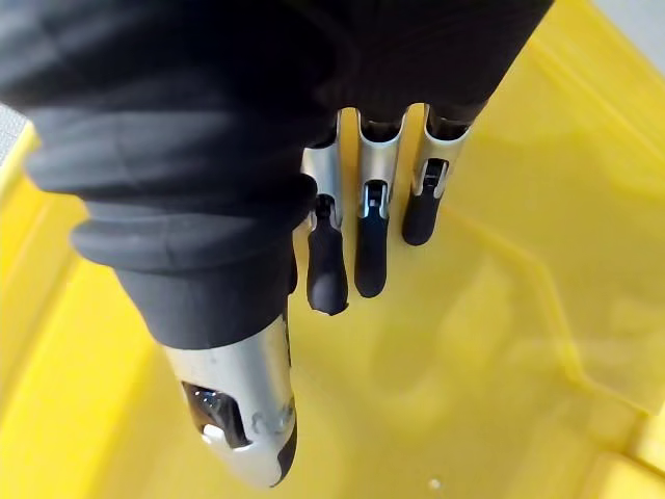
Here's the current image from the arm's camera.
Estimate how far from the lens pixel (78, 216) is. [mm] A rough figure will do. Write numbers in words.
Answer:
Eighty-nine millimetres
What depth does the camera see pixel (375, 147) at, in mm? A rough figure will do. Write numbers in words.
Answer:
One hundred nine millimetres
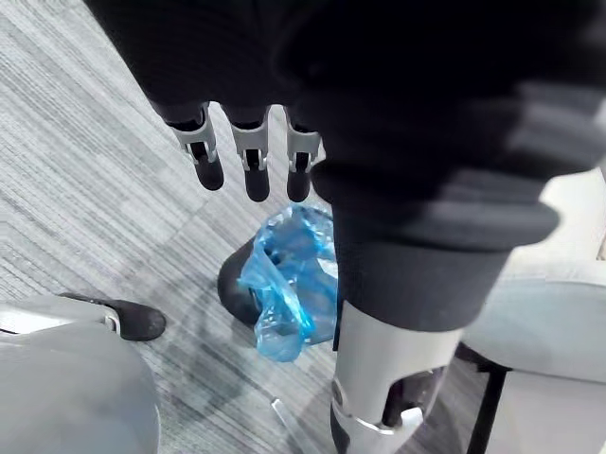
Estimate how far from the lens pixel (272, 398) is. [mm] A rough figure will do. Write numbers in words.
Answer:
Six hundred twenty-seven millimetres
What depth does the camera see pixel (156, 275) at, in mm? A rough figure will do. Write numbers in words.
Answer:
Five hundred sixty-one millimetres
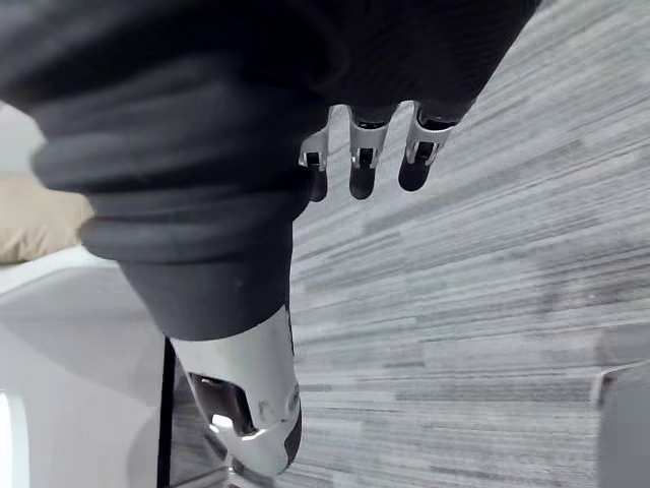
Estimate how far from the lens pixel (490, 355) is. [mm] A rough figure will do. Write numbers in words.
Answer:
Five hundred forty-nine millimetres
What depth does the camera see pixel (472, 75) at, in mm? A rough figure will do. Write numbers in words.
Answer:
Eighty millimetres
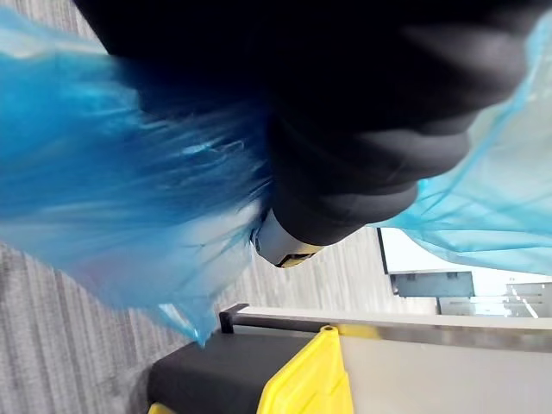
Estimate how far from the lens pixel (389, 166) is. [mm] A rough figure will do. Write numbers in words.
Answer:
Sixty-three millimetres
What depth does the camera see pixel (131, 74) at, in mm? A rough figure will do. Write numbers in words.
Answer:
Eighty-two millimetres
